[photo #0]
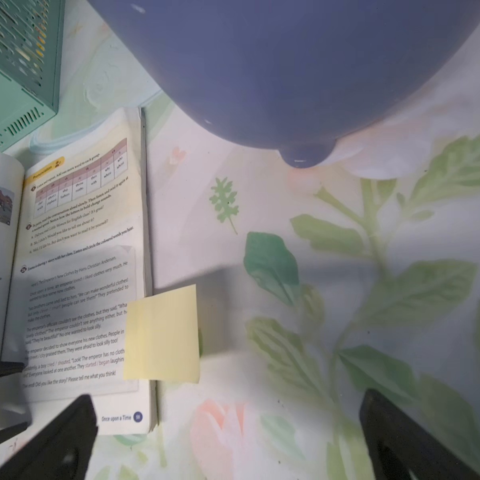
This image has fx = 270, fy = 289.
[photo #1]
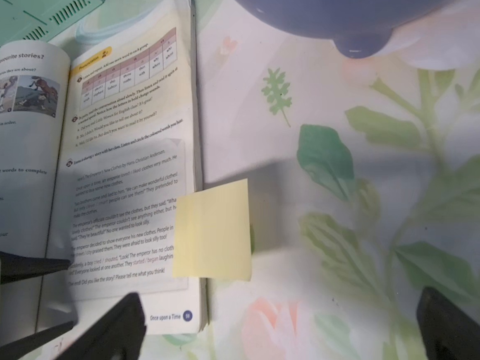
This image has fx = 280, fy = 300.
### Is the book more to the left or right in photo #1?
Left

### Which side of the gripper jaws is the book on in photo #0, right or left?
Left

